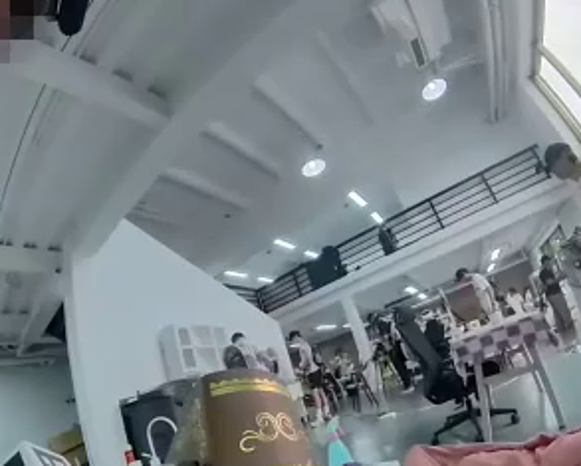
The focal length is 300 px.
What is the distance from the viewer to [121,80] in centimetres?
152.9

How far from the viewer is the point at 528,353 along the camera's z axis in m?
1.458

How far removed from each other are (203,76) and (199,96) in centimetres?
11.6

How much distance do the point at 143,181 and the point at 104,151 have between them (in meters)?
0.342

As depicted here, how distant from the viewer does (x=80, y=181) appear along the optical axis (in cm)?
188.1

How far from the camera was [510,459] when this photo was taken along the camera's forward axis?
17.51 inches

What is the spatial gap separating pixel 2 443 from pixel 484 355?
18.601 feet

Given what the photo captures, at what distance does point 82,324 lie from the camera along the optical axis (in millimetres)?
2052

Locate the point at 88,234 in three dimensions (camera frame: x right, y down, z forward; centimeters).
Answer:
(-150.1, -5.7, 202.3)

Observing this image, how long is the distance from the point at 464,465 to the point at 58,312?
11.641ft

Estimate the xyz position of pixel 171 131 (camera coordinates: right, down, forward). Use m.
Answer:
(-0.656, -0.596, 1.675)

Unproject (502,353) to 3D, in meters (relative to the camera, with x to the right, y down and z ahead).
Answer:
(1.401, 0.698, 1.624)

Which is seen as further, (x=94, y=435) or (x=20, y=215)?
(x=20, y=215)

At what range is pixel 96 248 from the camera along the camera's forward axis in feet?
7.029

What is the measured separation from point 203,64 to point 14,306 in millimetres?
3101

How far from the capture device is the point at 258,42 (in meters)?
1.460

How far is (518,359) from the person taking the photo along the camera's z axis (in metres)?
1.518

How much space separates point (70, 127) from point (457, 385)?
10.077 ft

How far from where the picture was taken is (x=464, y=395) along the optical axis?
5.922ft
